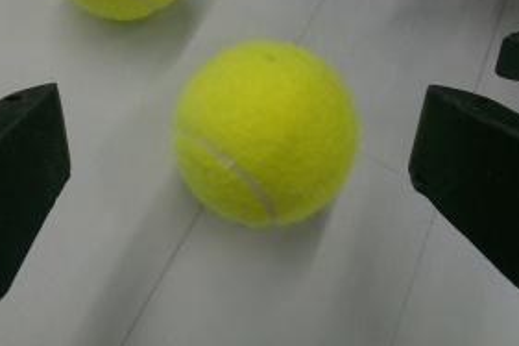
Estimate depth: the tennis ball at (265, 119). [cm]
11.9

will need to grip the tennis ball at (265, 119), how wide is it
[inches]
2.4

